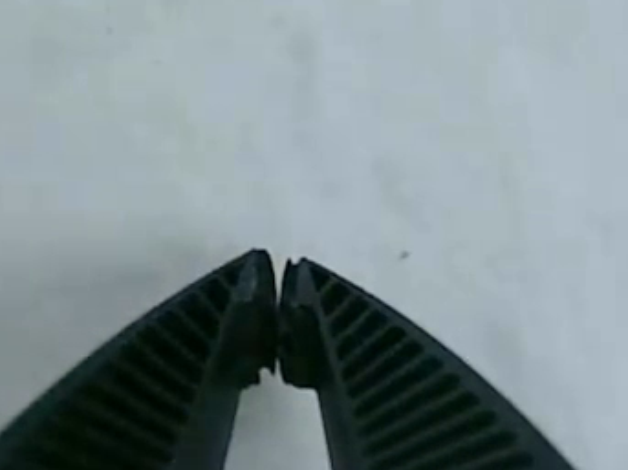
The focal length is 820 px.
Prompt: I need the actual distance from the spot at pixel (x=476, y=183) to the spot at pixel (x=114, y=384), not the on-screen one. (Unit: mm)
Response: Around 85 mm, point to point.

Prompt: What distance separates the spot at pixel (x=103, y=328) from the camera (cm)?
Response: Approximately 15.4 cm.

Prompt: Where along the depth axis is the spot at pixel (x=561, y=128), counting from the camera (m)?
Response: It's about 0.161 m away.

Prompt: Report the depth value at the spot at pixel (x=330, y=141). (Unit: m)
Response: 0.158 m.

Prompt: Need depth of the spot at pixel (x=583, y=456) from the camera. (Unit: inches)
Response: That's 6.1 in.

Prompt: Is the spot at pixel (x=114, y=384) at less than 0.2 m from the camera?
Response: Yep.

